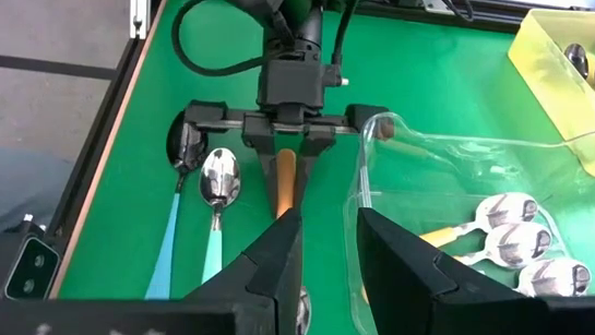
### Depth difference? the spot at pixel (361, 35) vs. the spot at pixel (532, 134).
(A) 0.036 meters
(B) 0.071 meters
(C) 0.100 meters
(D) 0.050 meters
(B) 0.071 meters

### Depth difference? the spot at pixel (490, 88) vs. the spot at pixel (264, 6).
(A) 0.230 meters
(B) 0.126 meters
(A) 0.230 meters

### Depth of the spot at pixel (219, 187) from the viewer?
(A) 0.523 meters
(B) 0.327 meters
(B) 0.327 meters

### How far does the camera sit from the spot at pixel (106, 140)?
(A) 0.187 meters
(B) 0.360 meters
(B) 0.360 meters

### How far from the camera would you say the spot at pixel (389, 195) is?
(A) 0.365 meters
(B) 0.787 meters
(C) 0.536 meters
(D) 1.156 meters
(A) 0.365 meters

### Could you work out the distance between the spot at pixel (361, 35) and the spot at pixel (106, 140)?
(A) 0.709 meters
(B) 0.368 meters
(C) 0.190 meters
(B) 0.368 meters

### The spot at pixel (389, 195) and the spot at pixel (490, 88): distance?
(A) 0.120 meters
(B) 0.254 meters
(B) 0.254 meters

